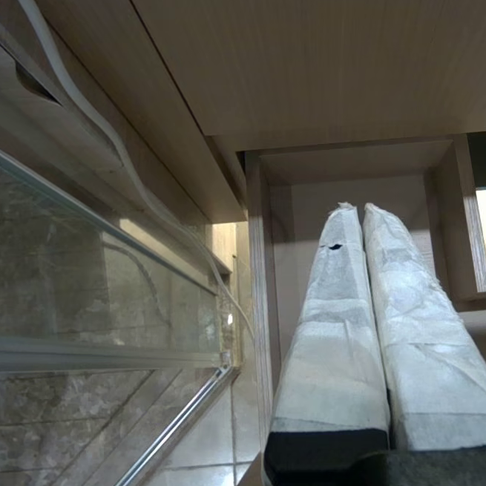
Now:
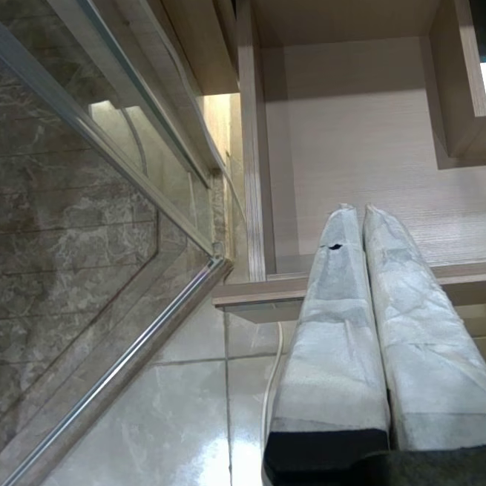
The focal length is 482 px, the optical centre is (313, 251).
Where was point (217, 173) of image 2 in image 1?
[224, 278]
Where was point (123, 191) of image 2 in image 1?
[135, 294]
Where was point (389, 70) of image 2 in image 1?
[395, 208]
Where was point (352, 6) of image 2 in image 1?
[360, 160]
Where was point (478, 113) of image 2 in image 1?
[480, 286]
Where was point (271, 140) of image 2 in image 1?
[281, 281]
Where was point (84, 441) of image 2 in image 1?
out of view
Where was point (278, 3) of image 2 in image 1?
[289, 160]
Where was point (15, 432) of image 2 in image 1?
out of view
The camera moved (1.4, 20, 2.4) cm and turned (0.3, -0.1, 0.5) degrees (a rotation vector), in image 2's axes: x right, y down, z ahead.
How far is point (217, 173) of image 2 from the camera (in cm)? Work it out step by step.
Same point in image 1: (224, 278)
Lens distortion: small
Without the rotation = (224, 278) rotated by (-0.3, 0.1, -0.5) degrees = (225, 281)
Disparity in y = 281 − 173 = 108 px
Pixels from centre = 281 − 251 = 30 px
Depth = (focal length × move down − pixels from centre × move ahead) ÷ disparity = (482 × 20 − 30 × 2.4) ÷ 108 = (9640 − 72) ÷ 108 = 9568 ÷ 108 = 88.6 cm
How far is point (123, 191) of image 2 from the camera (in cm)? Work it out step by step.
Same point in image 1: (135, 294)
Lens distortion: small
Without the rotation = (135, 294) rotated by (-0.3, 0.1, -0.5) degrees = (136, 298)
Disparity in y = 298 − 191 = 107 px
Pixels from centre = 298 − 251 = 47 px
Depth = (focal length × move down − pixels from centre × move ahead) ÷ disparity = (482 × 20 − 47 × 2.4) ÷ 107 = (9640 − 112.8) ÷ 107 = 9527.2 ÷ 107 = 89.0 cm
